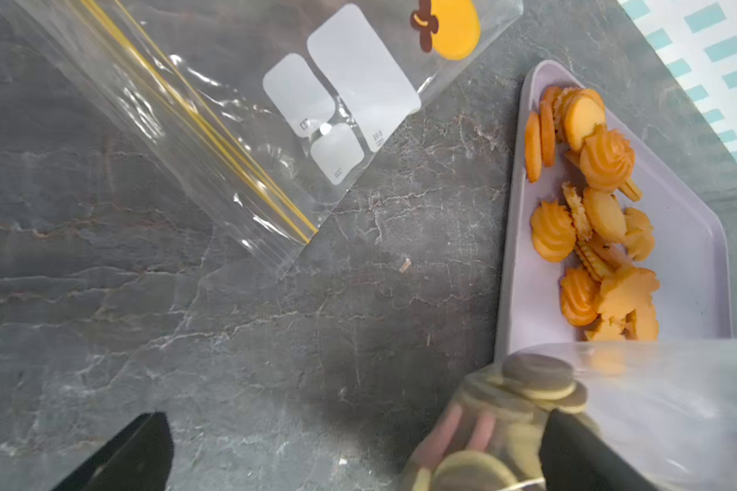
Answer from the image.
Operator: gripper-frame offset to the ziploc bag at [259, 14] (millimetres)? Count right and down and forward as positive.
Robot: [-41, -84, 131]
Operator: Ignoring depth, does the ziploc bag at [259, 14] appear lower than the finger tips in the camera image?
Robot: no
